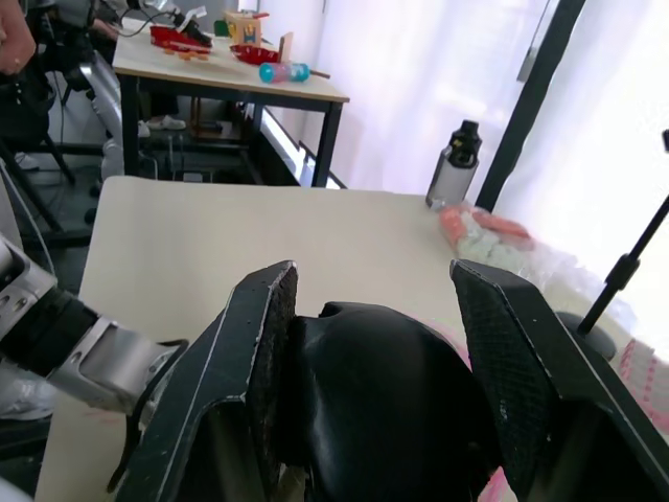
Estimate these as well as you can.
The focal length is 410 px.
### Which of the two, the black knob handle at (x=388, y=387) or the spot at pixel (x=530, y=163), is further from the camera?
The spot at pixel (x=530, y=163), it's more distant.

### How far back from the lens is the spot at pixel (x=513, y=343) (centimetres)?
About 6.7 cm from the camera.

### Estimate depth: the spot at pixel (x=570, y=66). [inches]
I'd say 34.7 in.

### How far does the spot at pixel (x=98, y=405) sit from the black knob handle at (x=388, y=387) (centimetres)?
The distance is about 34.6 cm.

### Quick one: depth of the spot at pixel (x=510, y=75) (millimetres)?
About 1018 mm.

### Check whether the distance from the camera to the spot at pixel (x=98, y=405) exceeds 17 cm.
Yes.

